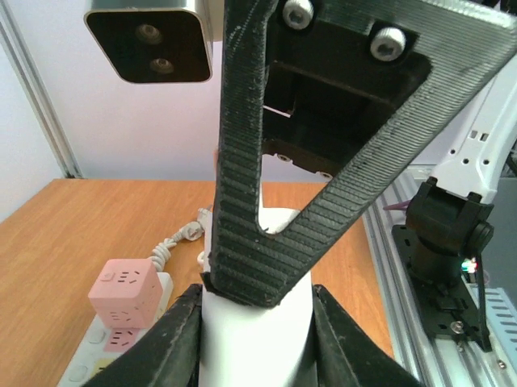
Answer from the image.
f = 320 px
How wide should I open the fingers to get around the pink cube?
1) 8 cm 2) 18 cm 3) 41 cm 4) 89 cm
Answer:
1
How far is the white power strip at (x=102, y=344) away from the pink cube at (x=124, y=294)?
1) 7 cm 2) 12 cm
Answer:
1
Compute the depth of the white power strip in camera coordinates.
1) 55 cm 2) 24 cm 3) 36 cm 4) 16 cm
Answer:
3
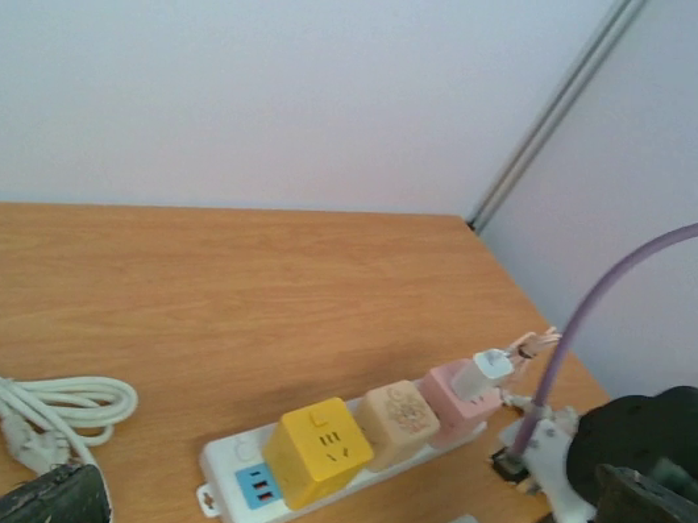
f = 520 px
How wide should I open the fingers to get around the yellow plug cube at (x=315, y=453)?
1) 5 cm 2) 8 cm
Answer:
2
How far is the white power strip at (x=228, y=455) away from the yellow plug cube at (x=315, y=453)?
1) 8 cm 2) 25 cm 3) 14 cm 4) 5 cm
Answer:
1
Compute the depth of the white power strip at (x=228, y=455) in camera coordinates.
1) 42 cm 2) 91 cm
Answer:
1
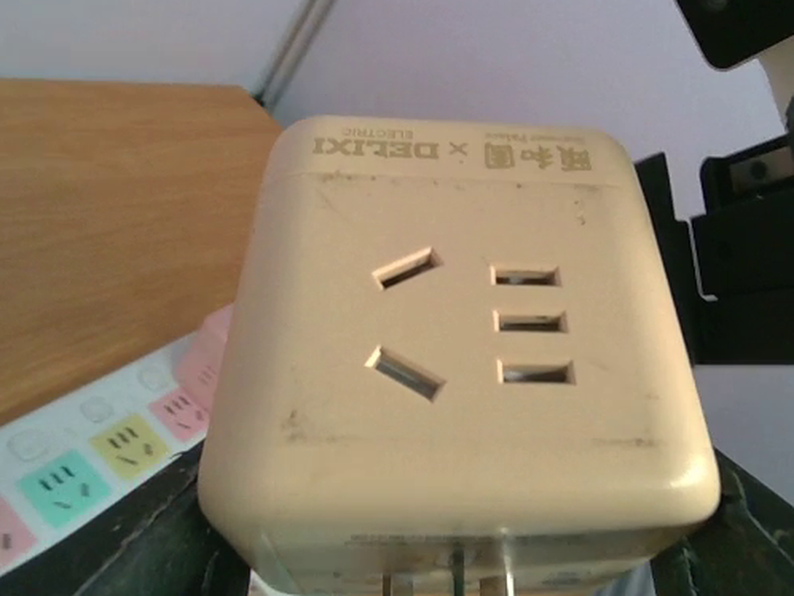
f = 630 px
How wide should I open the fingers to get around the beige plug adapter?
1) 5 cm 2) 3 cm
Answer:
1
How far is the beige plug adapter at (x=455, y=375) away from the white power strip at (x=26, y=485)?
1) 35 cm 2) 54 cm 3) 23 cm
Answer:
1
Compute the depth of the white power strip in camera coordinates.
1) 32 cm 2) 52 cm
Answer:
1
